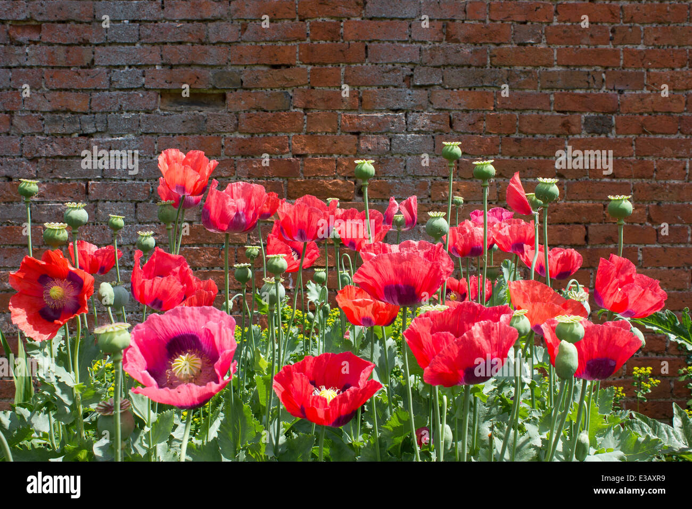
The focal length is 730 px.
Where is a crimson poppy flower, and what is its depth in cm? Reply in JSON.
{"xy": [182, 356], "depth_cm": 70.7}
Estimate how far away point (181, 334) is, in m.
0.71
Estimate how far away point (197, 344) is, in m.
0.71
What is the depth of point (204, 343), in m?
0.70
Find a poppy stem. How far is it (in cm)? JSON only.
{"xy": [408, 384], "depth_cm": 74.8}
